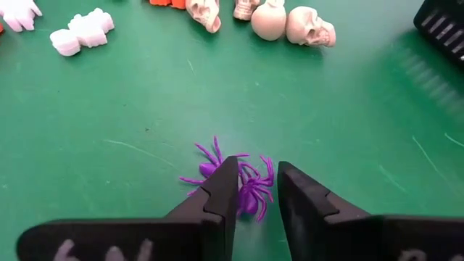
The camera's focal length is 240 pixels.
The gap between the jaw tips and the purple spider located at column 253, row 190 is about 0.4 inches.
